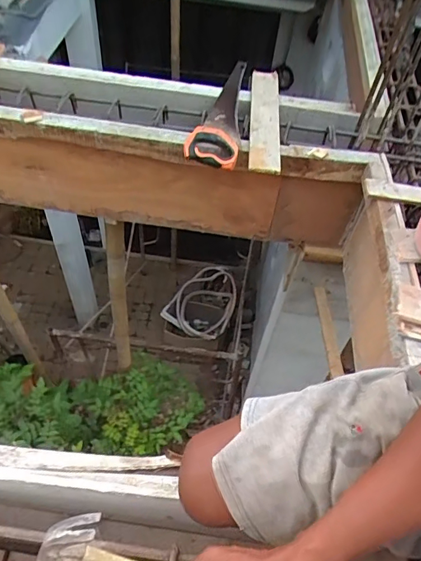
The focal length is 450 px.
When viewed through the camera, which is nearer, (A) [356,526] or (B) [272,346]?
(A) [356,526]

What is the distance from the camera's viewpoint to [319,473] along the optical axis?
478 mm

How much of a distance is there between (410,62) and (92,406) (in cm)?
187.7

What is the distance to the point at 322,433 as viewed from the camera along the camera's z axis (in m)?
0.494

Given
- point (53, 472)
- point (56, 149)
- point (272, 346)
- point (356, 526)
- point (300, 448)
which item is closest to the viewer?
point (356, 526)

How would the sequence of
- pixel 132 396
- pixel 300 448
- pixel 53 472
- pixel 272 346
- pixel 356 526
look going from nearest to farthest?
pixel 356 526 → pixel 300 448 → pixel 53 472 → pixel 272 346 → pixel 132 396

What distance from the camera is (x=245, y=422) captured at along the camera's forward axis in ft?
1.788

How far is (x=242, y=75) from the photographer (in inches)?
53.86

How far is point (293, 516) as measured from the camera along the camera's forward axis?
49.5 cm

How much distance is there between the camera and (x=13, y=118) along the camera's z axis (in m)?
1.078

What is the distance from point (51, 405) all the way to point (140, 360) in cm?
68.6

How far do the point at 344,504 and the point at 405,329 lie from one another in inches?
17.38

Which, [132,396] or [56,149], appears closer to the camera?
[56,149]

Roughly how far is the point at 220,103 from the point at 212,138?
0.689 ft

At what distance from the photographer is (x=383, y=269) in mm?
946

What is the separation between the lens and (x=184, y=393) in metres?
2.484

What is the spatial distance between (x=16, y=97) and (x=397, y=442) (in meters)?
1.217

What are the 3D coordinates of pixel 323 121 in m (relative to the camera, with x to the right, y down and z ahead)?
(0.322, -0.455, 1.275)

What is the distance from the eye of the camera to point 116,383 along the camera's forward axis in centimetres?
229.5

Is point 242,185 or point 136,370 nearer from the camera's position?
point 242,185

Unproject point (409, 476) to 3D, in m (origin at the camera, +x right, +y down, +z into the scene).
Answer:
(0.184, 0.181, 0.413)

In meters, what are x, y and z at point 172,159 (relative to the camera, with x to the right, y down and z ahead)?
(-0.101, -0.324, 1.193)

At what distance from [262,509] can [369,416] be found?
161 mm
